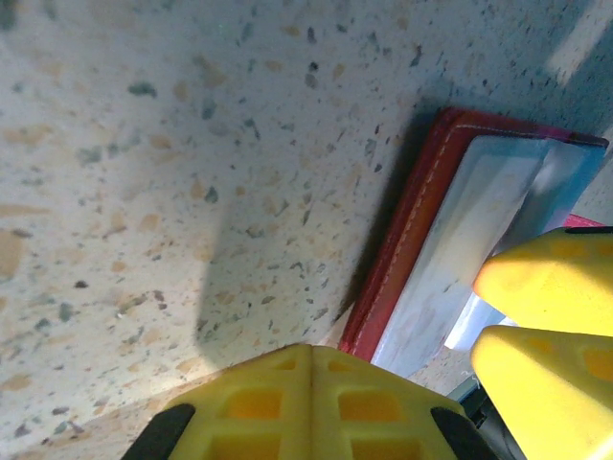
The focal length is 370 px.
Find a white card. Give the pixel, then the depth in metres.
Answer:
(469, 231), 0.110 metres

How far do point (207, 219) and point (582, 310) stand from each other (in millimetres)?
131

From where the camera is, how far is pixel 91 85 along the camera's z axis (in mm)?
37

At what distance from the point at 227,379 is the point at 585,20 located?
0.13 meters

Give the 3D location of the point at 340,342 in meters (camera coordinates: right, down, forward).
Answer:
(0.009, 0.031, 0.103)

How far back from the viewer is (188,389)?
0.07 metres

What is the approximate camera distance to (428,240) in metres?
0.09

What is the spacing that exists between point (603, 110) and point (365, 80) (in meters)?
0.16

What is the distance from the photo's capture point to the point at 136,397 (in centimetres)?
6.4

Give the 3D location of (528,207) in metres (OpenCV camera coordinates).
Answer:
(0.084, -0.008, 0.139)

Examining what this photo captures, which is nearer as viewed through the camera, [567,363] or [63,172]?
[63,172]

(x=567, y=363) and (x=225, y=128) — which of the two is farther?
(x=567, y=363)

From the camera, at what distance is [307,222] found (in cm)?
7.0

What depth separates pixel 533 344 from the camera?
0.10m

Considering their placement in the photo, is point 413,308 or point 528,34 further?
point 413,308

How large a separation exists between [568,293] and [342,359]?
92 millimetres

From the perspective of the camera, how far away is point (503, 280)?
0.436ft

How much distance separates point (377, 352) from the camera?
0.11 meters
